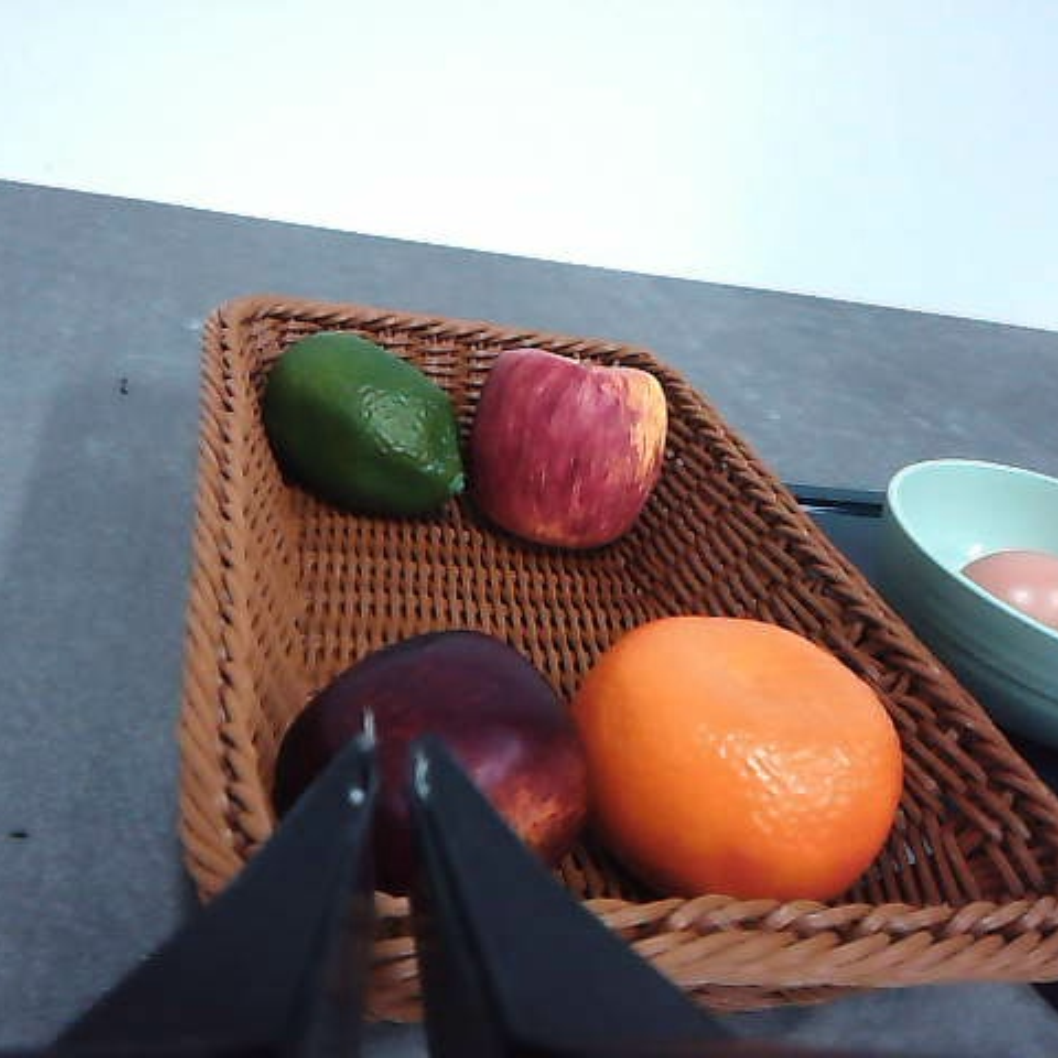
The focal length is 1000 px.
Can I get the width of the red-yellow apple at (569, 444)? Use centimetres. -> 6.9 centimetres
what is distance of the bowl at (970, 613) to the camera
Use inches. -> 12.5 inches
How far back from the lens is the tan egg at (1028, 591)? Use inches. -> 15.3 inches
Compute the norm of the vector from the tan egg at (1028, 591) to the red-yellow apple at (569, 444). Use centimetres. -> 19.8 centimetres
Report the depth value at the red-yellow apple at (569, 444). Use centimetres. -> 34.0 centimetres
